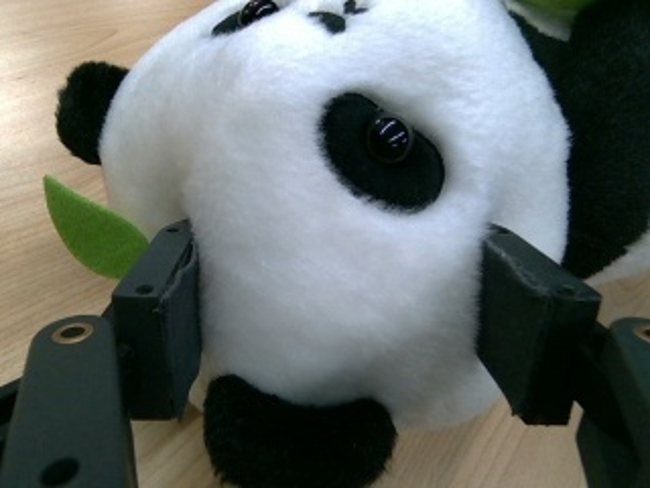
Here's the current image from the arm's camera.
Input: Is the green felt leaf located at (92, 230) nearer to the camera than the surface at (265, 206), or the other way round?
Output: The surface at (265, 206) is nearer the lens.
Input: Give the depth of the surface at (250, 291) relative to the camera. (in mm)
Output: Close to 75 mm.
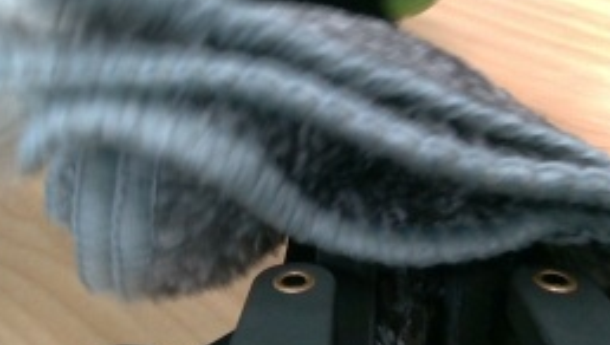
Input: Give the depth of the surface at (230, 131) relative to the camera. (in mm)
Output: Close to 70 mm.
